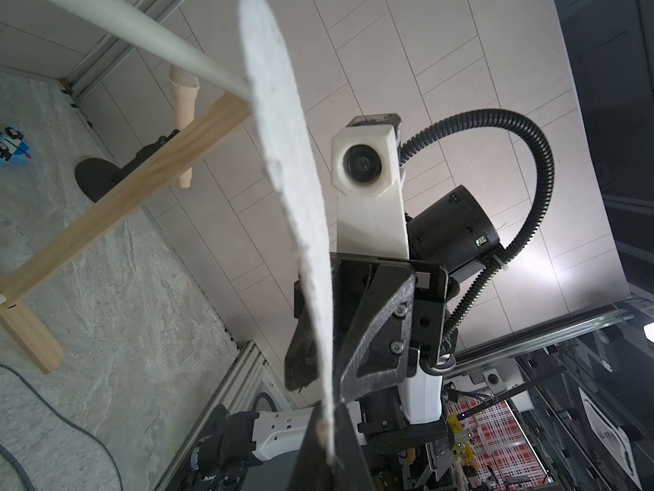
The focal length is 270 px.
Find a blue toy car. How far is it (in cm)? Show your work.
Position in the image: (9, 146)
Edges: (5, 128), (8, 163)
Size in the image = √((8 − 5)² + (163 − 128)²) = 35 px
True size ≈ 5.7 cm
Depth = focal length × true size / size in the image = 270 × 5.7 / 35 = 44.0 cm
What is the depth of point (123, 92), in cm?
64.0
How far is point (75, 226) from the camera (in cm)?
31.3
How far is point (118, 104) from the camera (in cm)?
65.0
